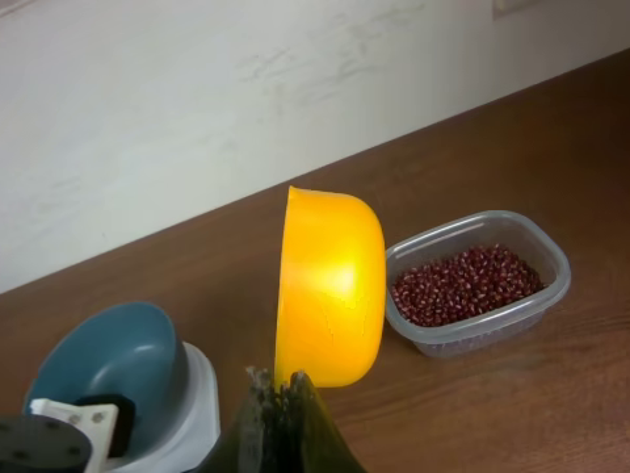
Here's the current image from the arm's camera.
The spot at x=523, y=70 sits 67.7 cm from the camera.
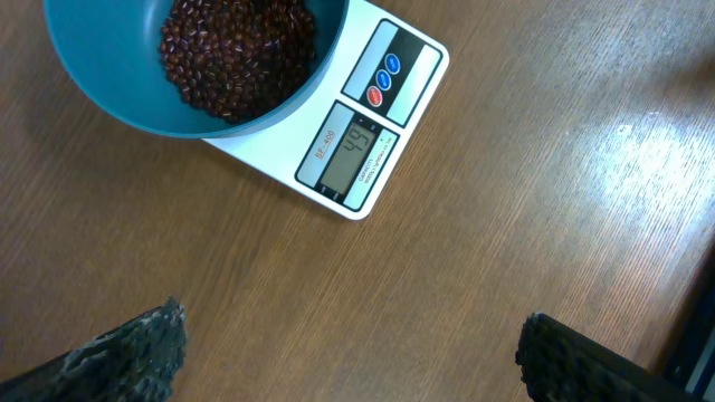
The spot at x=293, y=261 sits 28.7 cm from the camera.
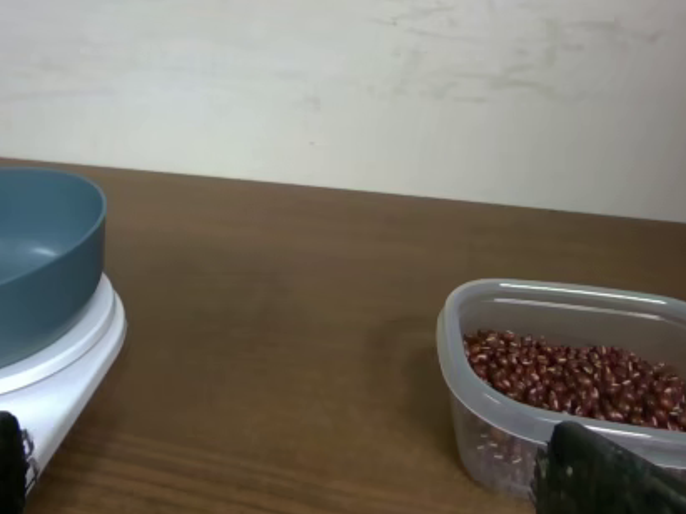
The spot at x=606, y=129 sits 57.5 cm from the camera.
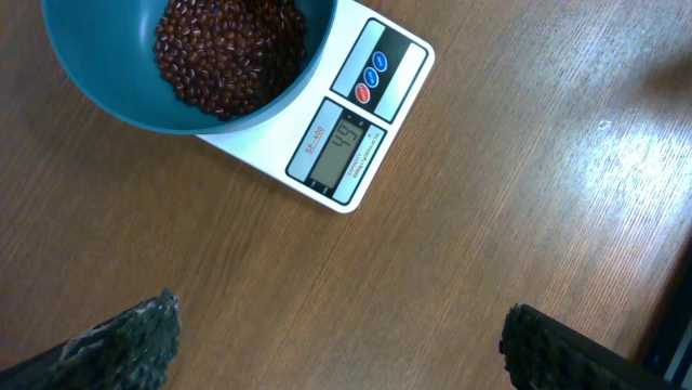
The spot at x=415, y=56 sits 27.9 cm from the camera.
